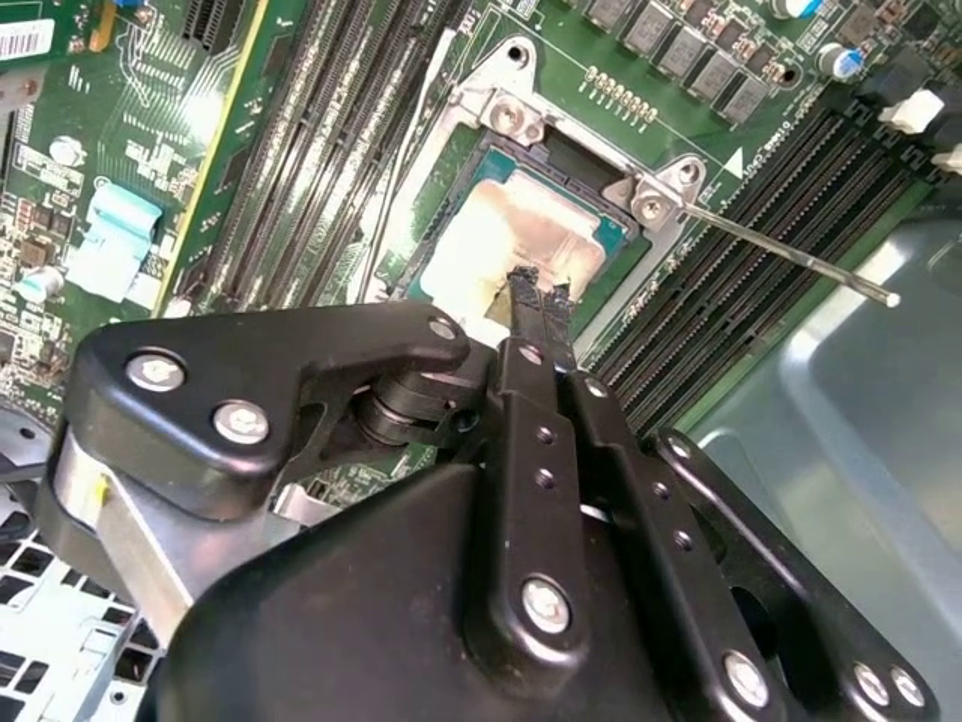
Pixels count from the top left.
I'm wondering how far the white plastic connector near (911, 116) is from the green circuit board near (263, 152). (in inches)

6.3

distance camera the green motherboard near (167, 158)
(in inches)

6.4

